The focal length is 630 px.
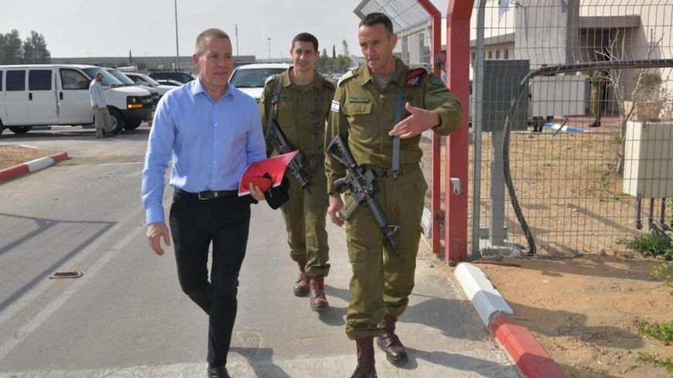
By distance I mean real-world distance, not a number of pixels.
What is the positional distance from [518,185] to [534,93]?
4189 mm

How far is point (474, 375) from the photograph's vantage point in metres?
3.73

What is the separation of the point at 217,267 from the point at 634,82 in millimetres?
7710

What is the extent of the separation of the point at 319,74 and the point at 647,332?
2.86 metres

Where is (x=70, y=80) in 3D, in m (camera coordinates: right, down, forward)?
(-7.43, -3.04, 17.64)

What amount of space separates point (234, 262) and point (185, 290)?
37cm

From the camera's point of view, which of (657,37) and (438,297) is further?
(657,37)

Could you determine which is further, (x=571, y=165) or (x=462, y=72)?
(x=571, y=165)

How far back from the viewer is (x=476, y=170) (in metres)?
5.53

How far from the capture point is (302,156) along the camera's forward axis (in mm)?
4734

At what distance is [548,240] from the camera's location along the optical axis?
21.3ft

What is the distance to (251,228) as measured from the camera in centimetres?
750

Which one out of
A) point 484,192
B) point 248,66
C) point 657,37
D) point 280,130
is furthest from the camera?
point 248,66

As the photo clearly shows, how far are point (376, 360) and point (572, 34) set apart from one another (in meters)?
3.55

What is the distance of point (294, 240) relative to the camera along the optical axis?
513cm

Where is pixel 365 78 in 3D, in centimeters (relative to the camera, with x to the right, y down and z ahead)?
(17, -64, 368)

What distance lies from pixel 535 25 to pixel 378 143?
2337mm

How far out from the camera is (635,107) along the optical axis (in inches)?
320

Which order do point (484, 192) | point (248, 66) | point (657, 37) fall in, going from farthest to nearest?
point (248, 66)
point (657, 37)
point (484, 192)

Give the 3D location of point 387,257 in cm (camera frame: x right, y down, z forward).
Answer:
(31, 41, 385)

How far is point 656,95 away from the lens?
9.36 meters

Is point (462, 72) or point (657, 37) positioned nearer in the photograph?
point (462, 72)

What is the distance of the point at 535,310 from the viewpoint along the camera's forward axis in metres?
4.53
